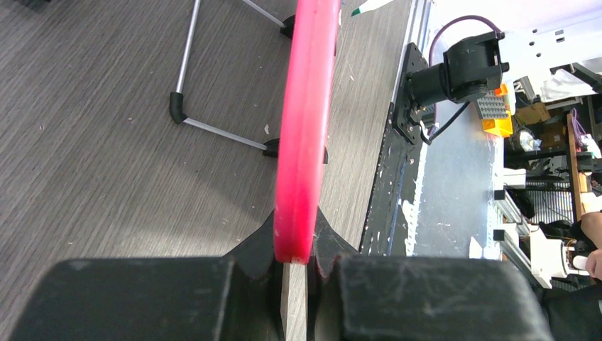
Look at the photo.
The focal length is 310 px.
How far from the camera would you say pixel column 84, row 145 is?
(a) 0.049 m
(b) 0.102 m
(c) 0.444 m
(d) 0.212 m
(d)
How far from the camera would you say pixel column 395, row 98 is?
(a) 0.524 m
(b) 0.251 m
(a)
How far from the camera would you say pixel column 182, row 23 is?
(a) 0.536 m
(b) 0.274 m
(b)
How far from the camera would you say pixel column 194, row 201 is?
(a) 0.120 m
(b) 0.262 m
(b)
